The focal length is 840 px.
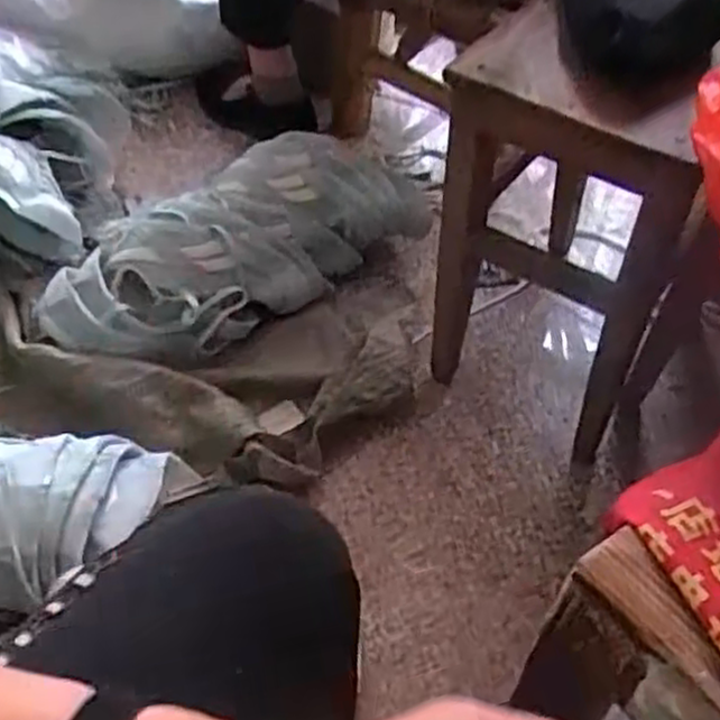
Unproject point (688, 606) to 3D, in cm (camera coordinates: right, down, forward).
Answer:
(14.1, 10.6, 35.7)

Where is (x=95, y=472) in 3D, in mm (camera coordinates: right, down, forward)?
(-240, 102, 772)

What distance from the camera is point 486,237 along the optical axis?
795mm

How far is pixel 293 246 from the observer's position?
1.06 m

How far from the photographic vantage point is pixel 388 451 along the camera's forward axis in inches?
38.14

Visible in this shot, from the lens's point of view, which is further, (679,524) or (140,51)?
(140,51)

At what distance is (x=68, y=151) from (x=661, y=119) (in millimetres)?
869

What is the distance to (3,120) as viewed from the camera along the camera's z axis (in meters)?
1.19

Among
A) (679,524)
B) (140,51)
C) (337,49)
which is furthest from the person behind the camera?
(140,51)

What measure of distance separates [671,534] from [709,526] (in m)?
0.02

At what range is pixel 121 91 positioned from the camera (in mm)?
1433

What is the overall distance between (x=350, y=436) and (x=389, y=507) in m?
0.10

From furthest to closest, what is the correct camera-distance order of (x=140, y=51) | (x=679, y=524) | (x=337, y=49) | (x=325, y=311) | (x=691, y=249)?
(x=140, y=51) → (x=337, y=49) → (x=325, y=311) → (x=691, y=249) → (x=679, y=524)

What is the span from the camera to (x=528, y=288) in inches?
43.38

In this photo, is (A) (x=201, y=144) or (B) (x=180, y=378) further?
(A) (x=201, y=144)

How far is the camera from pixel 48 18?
4.914ft

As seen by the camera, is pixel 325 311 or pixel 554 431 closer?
pixel 554 431

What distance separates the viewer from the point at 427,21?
42.77 inches

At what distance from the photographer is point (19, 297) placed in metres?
1.07

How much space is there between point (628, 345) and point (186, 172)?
0.74m

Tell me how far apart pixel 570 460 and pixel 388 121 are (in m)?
0.64

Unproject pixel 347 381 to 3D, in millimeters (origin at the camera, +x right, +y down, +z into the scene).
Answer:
(-15, 25, 977)

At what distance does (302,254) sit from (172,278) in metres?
0.17
